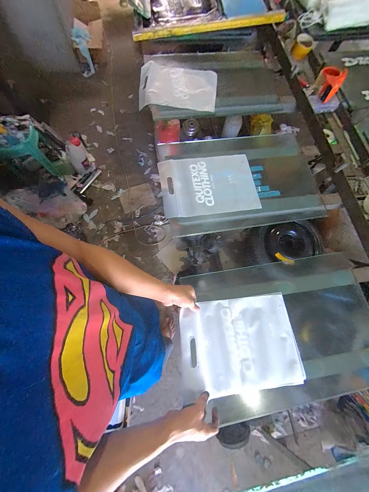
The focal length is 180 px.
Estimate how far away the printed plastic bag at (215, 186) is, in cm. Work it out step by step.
Edge pixels: (161, 191), (253, 179)
Actual span ≈ 35.8 cm
Span in pixels = sqrt((253 - 161)^2 + (191 - 179)^2) = 93 px
Distance = focal length * actual span / span in pixels = 180 * 35.8 / 93 = 69.3 cm
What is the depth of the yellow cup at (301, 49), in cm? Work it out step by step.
Edge pixels: (309, 35), (293, 59)
Actual span ≈ 14.5 cm
Span in pixels = sqrt((309 - 293)^2 + (59 - 35)^2) = 29 px
Distance = focal length * actual span / span in pixels = 180 * 14.5 / 29 = 90.0 cm
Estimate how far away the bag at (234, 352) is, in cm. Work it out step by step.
Edge pixels: (181, 356), (295, 337)
Actual span ≈ 33.8 cm
Span in pixels = sqrt((295 - 181)^2 + (356 - 337)^2) = 116 px
Distance = focal length * actual span / span in pixels = 180 * 33.8 / 116 = 52.4 cm
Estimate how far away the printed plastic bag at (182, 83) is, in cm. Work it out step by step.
Edge pixels: (139, 84), (217, 86)
Actual span ≈ 37.2 cm
Span in pixels = sqrt((217 - 139)^2 + (86 - 84)^2) = 78 px
Distance = focal length * actual span / span in pixels = 180 * 37.2 / 78 = 85.8 cm
